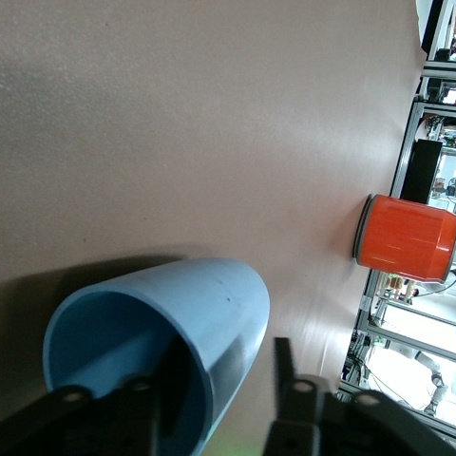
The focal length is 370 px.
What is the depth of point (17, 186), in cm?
12.2
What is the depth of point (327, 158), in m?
0.466
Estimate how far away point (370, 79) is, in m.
0.571
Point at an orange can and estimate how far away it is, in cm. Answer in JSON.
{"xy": [405, 237], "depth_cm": 78.1}
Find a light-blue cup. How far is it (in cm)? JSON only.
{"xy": [111, 332], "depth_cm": 17.2}
